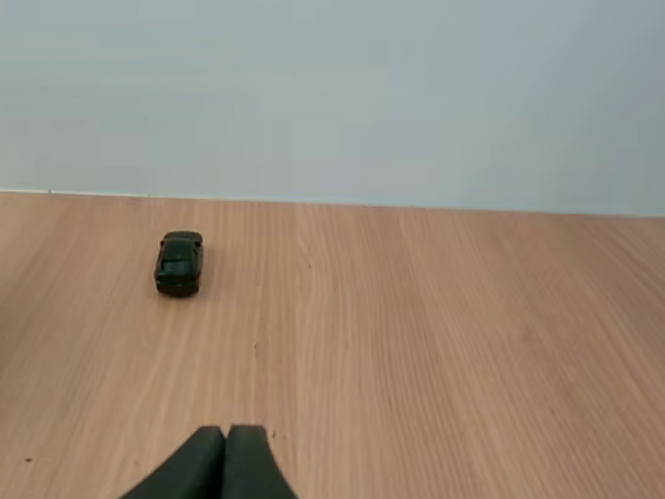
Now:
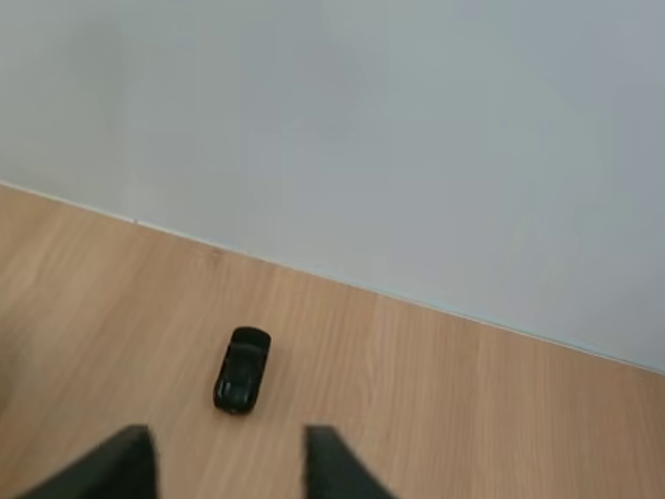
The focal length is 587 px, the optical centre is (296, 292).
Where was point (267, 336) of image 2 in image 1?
[198, 235]
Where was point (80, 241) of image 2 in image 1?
out of view
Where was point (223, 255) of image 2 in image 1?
[142, 200]
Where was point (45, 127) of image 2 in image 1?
out of view
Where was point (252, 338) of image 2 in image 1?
[183, 235]
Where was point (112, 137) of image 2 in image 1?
[11, 100]
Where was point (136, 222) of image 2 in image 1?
[50, 192]
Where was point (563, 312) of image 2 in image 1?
[462, 171]
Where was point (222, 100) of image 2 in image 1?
[108, 28]
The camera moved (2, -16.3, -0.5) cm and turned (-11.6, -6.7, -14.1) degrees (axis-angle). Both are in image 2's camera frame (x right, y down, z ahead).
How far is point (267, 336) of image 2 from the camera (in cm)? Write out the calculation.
Same point in image 1: (198, 235)
Lens distortion: small
Without the rotation = (198, 235) rotated by (11.6, 6.7, 14.1) degrees = (297, 99)
Disparity in y = 99 − 336 = -237 px
Pixels from centre = 99 − 292 = -193 px
Depth = (focal length × move down − pixels from centre × move ahead) ÷ disparity = (587 × (-16.3) − (-193) × (-0.5)) ÷ (-237) = (-9568.1 − 96.5) ÷ (-237) = -9664.6 ÷ (-237) = 40.8 cm
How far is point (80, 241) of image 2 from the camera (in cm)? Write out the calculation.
Same point in image 1: out of view, so can't triangulate
Depth ≈ 45.4 cm
